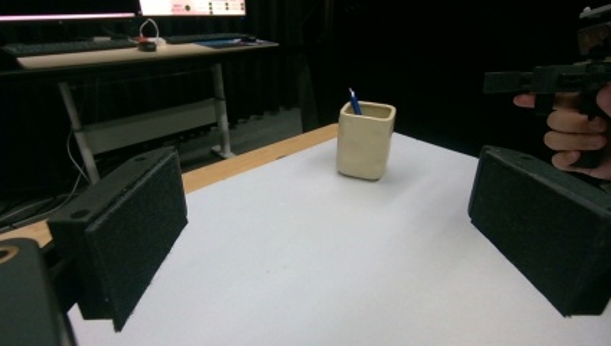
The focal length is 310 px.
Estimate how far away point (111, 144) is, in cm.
150.7
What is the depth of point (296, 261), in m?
0.350
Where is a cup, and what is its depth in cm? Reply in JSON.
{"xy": [366, 139], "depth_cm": 47.5}
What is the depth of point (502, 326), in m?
0.281
